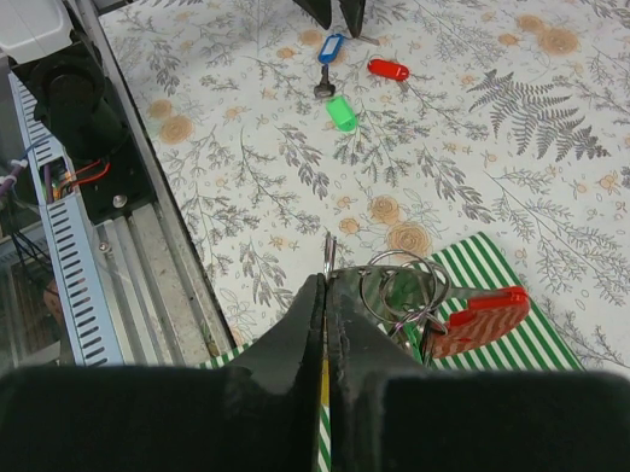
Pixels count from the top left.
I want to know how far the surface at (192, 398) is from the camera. Close to 34 millimeters.
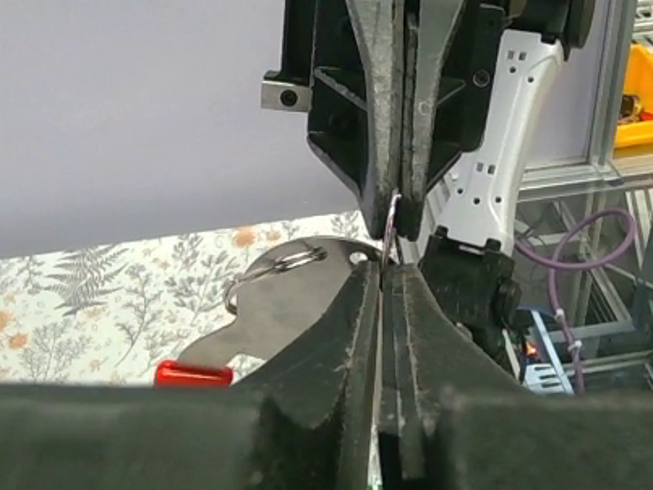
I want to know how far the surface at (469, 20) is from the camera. Close to 194 millimeters.
